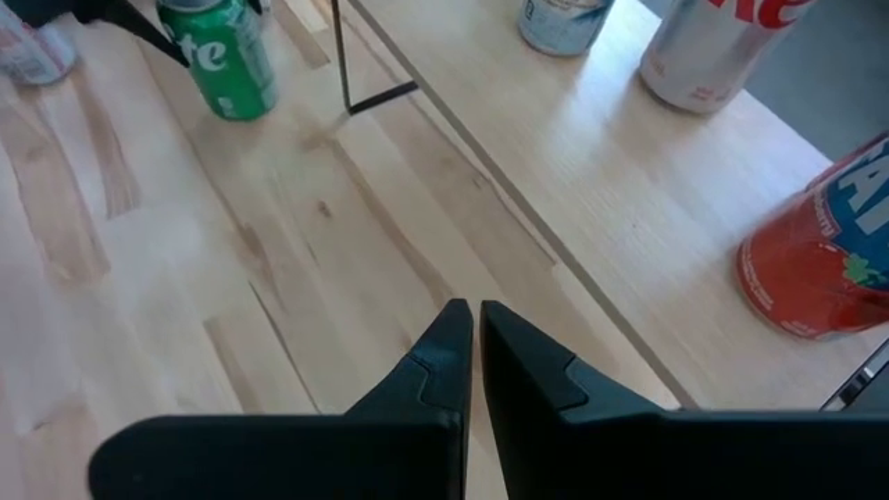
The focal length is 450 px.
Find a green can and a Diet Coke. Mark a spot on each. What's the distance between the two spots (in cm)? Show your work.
Green can: at (211, 27), depth ~ 33.8 cm
Diet Coke: at (717, 34), depth ~ 24.5 cm
Offset across the image ~ 32.9 cm
Depth offset = 33.8 - 24.5 = 9.3 cm
Distance = sqrt(offset across the image**2 + depth offset**2) = sqrt(32.9**2 + 9.3**2) = 34.2 cm
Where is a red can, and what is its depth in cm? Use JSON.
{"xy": [813, 257], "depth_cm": 19.3}
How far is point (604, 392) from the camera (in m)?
0.063
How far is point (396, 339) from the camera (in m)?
0.358
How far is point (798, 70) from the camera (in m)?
1.856
